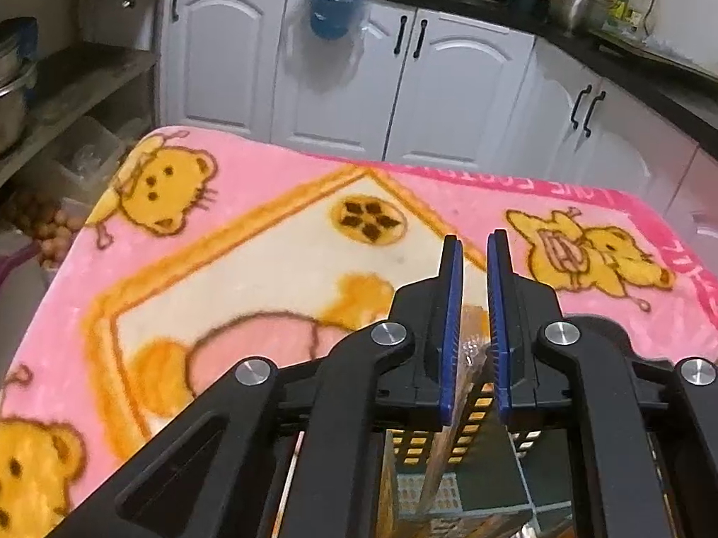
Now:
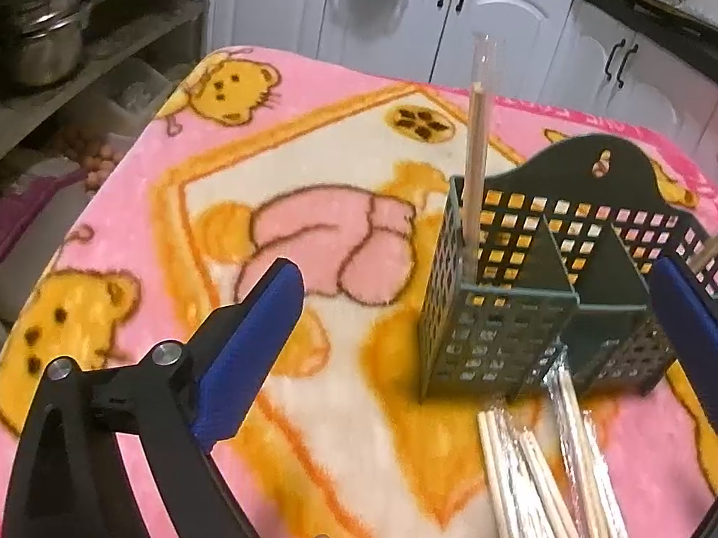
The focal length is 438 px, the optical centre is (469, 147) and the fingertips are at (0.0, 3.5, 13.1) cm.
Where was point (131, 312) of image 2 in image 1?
[79, 470]
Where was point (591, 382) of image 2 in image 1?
[557, 534]
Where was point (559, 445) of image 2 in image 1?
out of view
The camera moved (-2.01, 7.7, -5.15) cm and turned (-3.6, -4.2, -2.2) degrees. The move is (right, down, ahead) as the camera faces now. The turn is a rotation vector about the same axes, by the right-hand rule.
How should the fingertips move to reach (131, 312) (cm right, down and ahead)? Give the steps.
Same point in image 1: (79, 470)
Lens distortion: too large to triangulate
Depth ≈ 20.8 cm
Right of the camera ≈ -22.4 cm
Down from the camera ≈ 10.9 cm
From the fingertips = (right, down, depth) - fingertips = (-22.4, 10.9, 20.8) - (0.0, 3.5, 13.1) = (-22.4, 7.4, 7.7) cm
Between the fingers? no
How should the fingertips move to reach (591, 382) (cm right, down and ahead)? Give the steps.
Same point in image 1: (557, 534)
Lens distortion: too large to triangulate
Depth ≈ 24.7 cm
Right of the camera ≈ 7.9 cm
Down from the camera ≈ 15.3 cm
From the fingertips = (right, down, depth) - fingertips = (7.9, 15.3, 24.7) - (0.0, 3.5, 13.1) = (7.9, 11.8, 11.6) cm
Between the fingers? no
